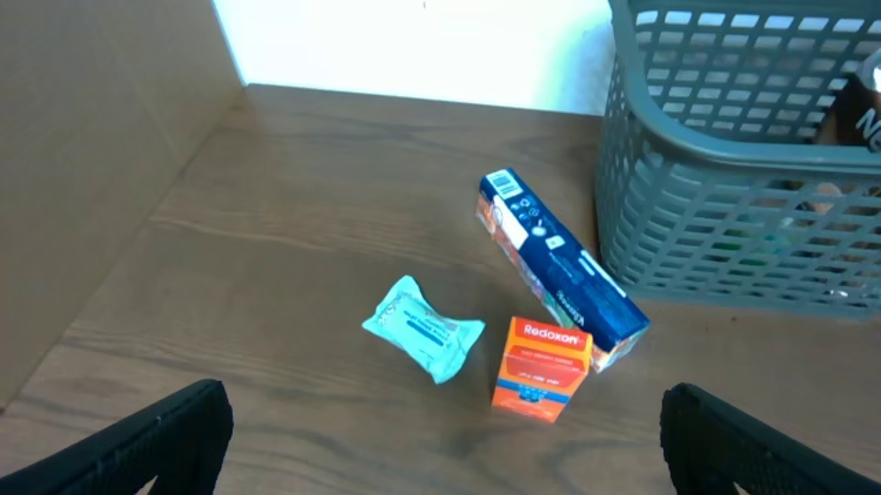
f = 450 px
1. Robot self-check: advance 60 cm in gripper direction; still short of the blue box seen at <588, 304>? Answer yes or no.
No.
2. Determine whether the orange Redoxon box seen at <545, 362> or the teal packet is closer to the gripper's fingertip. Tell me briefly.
The orange Redoxon box is nearer.
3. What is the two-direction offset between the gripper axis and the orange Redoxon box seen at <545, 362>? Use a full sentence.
It's 8.4 cm right and 17.3 cm down in the gripper's frame.
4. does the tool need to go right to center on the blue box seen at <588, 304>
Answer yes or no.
Yes.
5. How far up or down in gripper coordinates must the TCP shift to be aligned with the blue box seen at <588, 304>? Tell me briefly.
The gripper should go 18.9 cm down.
